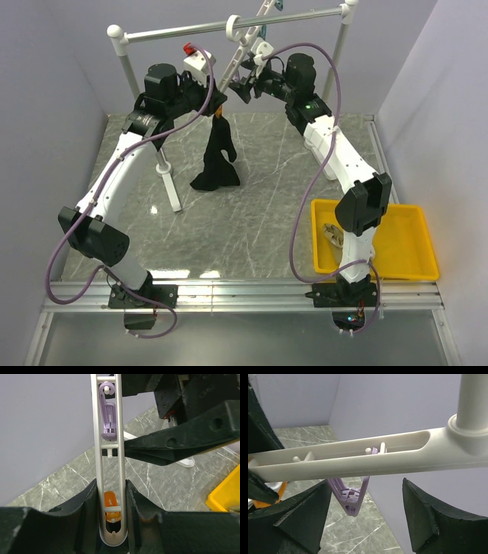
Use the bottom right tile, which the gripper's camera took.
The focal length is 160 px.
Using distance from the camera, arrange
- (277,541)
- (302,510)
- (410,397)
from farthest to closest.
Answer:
(410,397)
(302,510)
(277,541)

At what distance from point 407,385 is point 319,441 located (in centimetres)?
45.1

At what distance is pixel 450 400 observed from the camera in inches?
13.72

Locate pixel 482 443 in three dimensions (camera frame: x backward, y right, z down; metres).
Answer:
(-0.074, 0.054, -0.010)

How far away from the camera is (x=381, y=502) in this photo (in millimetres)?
596

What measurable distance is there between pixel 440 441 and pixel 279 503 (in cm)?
9.3

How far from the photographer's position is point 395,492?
0.531 m

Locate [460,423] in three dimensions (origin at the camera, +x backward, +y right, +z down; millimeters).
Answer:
(-78, 46, -20)

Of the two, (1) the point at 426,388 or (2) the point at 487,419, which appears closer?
(2) the point at 487,419

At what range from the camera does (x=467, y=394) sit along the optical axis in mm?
69

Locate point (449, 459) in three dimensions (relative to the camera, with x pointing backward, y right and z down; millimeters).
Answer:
(-80, 41, -3)

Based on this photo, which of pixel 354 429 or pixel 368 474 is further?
pixel 354 429

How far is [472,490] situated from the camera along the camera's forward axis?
0.343 metres

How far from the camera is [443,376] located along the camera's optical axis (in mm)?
351

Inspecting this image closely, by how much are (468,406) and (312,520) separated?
10.7 cm

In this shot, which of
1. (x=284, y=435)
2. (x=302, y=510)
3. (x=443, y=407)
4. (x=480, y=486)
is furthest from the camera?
(x=284, y=435)

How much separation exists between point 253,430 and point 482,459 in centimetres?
15.1

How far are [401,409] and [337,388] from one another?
387 mm

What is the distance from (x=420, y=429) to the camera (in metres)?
0.422

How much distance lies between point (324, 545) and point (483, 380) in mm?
517

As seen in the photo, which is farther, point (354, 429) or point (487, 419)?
point (354, 429)

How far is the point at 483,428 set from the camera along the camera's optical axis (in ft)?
0.244

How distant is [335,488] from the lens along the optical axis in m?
0.131
